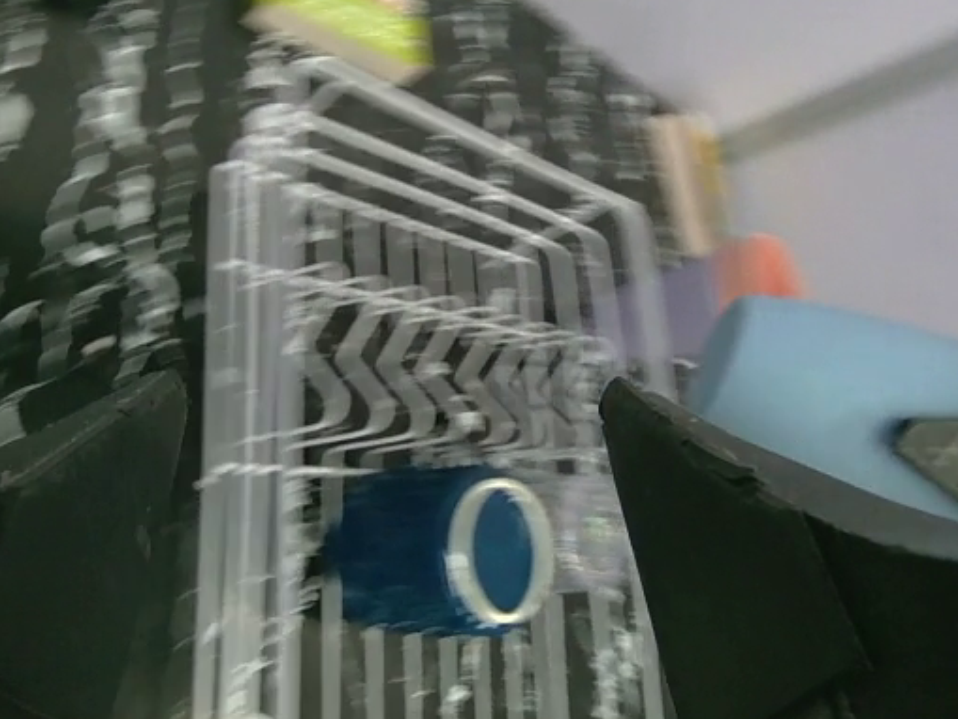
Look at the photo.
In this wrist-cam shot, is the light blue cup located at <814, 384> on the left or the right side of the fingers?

Right

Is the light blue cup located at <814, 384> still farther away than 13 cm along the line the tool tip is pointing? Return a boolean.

False

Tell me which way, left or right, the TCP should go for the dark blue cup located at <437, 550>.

Right

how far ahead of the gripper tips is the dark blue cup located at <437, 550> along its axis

Approx. 5 cm

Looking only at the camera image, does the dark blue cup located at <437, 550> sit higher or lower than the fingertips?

Lower

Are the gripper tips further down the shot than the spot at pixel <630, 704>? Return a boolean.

False

